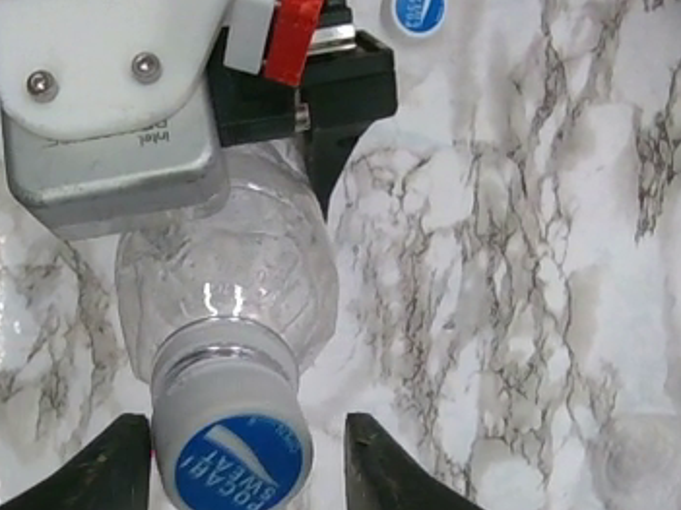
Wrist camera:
With the cap @ (x=231, y=441) and the bottle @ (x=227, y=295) compared, the object at the smaller distance from the fingertips is the cap.
the way the marble has to move sideways to be horizontally centred in the shot: left.
The depth of the marble relative to the bottle, from the camera's perspective: farther.
